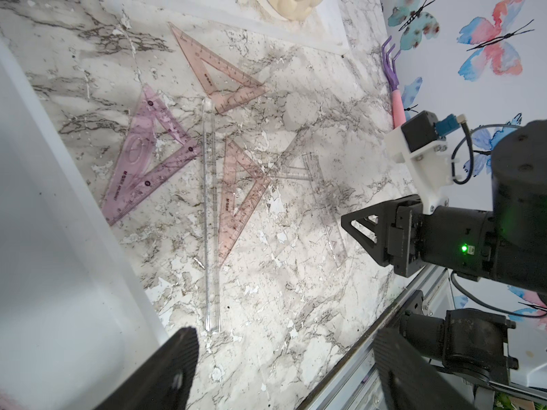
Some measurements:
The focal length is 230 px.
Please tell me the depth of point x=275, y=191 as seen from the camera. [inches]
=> ~11.2 in.
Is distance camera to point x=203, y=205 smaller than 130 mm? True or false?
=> False.
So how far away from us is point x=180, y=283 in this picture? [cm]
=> ~20.6 cm.
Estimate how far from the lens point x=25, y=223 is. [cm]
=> ~15.6 cm.
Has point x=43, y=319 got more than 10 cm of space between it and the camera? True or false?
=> True.
